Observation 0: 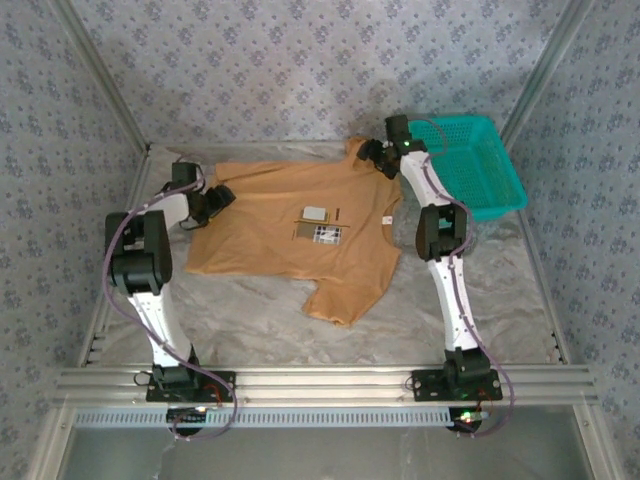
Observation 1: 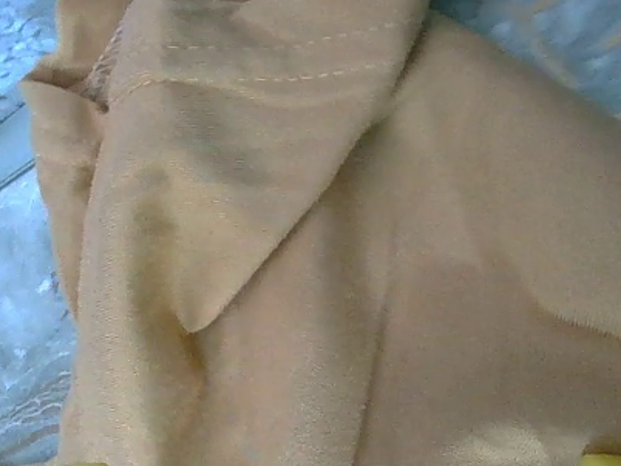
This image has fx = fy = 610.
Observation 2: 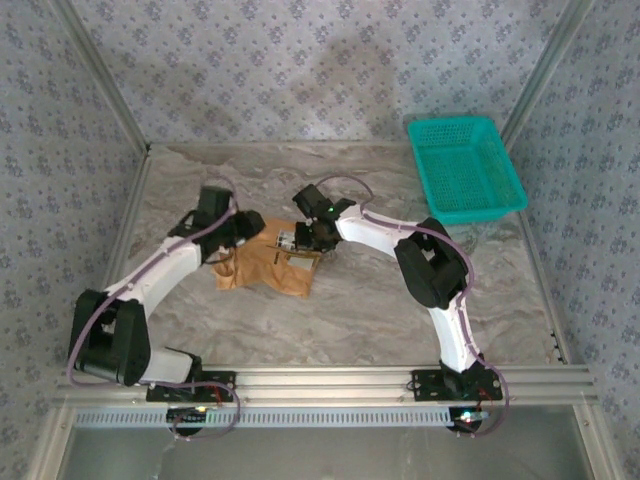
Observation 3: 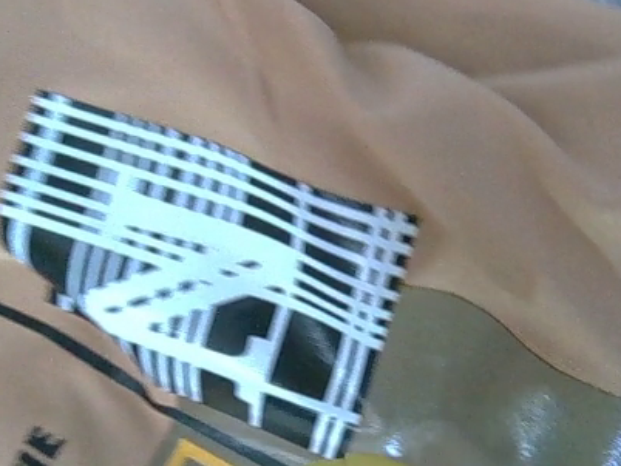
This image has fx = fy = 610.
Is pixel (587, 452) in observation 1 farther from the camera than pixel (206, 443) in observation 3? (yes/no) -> no
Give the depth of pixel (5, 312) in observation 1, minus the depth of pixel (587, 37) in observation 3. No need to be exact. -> 9cm
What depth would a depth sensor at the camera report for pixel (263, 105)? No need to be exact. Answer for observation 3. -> roughly 12cm
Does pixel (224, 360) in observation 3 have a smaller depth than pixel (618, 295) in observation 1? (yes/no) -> no
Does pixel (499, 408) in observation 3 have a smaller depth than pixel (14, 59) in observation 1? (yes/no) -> yes
